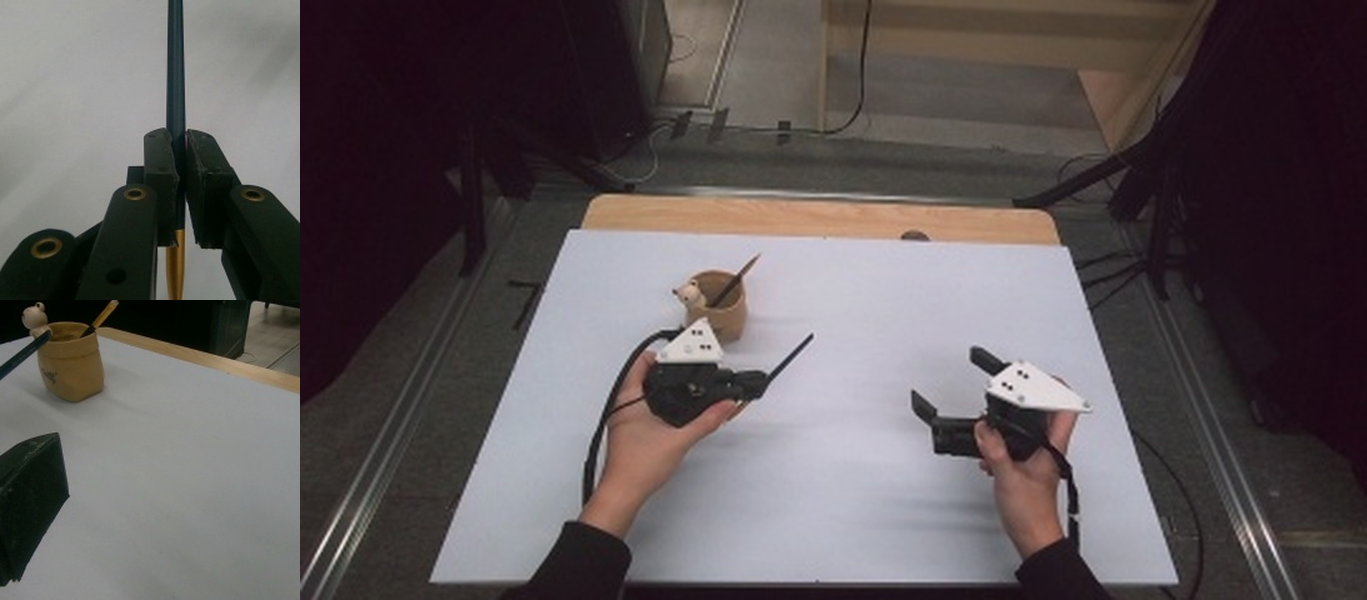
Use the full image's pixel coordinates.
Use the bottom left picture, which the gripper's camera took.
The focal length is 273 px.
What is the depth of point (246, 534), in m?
0.20
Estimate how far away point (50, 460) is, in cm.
7.9
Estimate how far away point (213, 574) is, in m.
0.18
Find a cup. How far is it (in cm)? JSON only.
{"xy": [70, 359], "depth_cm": 31.0}
